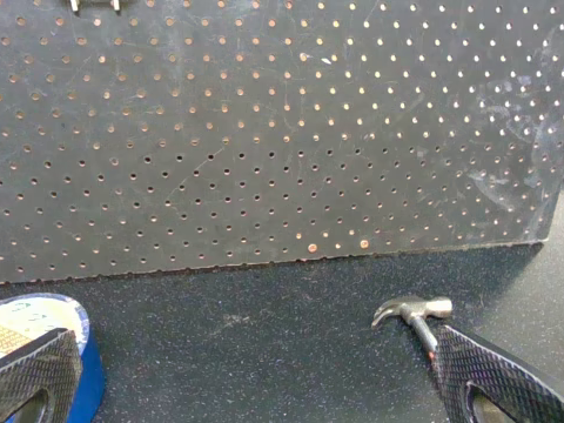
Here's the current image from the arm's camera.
Q: Taking the gripper as zero, is the tape roll @ (x=5, y=324)'s sideways error toward the camera's right or left?
A: left
Q: A crop window starts centred on the image; to bring it closer to the tape roll @ (x=5, y=324), should it slide left or right?
A: left
Q: Does hugging the left side of the frame give less or more clearance from the pegboard @ (x=167, y=135) than hugging the right side?
A: less
